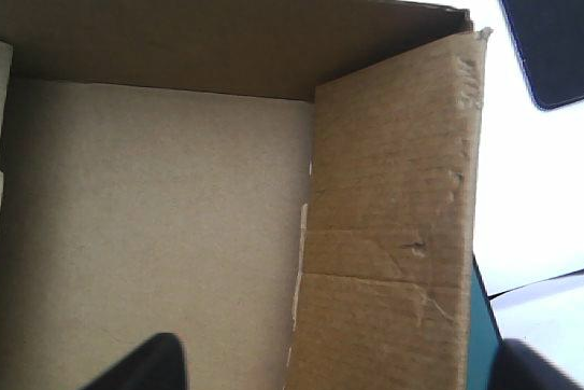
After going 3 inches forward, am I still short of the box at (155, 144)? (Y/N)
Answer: Y
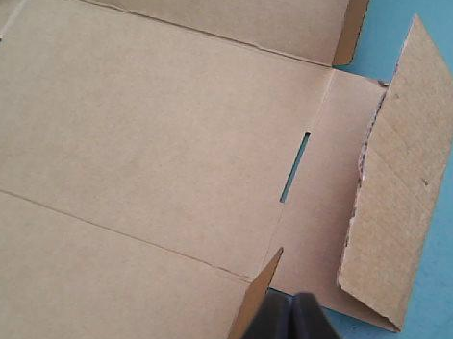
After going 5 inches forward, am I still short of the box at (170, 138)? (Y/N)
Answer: Y
